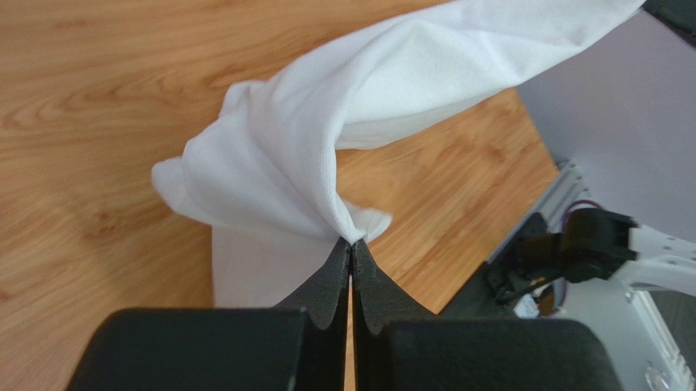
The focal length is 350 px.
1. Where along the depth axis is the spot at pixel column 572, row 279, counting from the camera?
About 0.471 meters
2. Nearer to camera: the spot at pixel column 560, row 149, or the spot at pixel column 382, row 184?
The spot at pixel column 382, row 184
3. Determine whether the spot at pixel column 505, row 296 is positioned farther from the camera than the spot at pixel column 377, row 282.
Yes
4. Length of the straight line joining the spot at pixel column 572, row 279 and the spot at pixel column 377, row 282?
About 0.483 meters
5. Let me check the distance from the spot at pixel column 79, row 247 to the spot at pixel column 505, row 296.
About 0.501 meters
